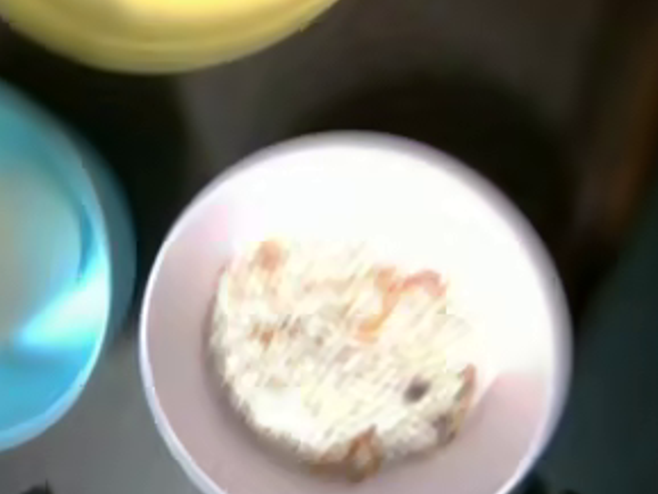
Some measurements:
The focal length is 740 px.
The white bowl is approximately 12 cm in width.
